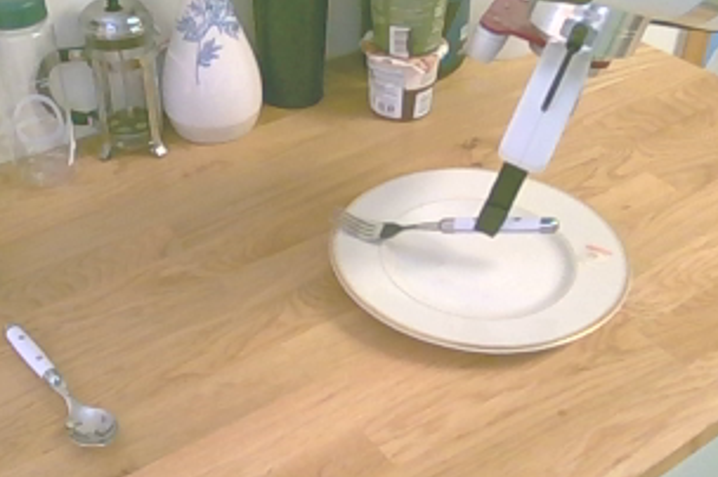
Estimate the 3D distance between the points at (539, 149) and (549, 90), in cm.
4.3
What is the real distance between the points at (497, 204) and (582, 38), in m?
0.16
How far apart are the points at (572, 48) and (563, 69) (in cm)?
1.9
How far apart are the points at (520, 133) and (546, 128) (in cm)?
1.8
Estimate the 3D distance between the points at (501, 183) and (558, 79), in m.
0.15
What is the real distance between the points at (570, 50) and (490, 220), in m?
0.20
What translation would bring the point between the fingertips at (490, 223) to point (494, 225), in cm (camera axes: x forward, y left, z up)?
-1.0, -0.2, -0.2
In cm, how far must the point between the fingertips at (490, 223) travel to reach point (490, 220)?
1.1
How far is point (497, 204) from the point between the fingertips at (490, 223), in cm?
2.8
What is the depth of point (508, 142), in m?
0.64
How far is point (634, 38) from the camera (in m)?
0.66
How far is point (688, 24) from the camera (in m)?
0.57
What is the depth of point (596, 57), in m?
0.66
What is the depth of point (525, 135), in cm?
63.8
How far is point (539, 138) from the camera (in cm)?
63.5
